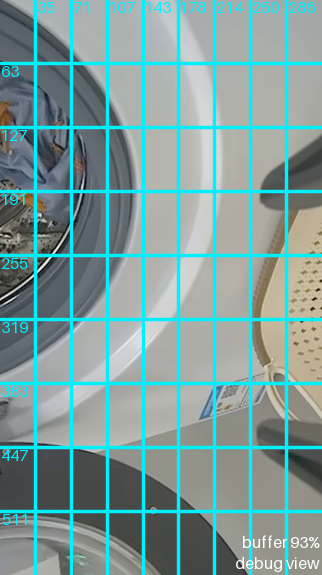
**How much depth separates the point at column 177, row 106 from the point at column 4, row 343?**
6.8 centimeters

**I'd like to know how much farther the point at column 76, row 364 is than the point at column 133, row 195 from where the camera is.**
7.5 centimeters

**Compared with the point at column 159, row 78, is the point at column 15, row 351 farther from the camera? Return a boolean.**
true

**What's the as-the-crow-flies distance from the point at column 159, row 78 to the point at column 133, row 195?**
9.6 centimeters

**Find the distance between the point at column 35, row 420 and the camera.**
53.5 centimeters

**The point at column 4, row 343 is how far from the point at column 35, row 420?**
9.8 centimeters

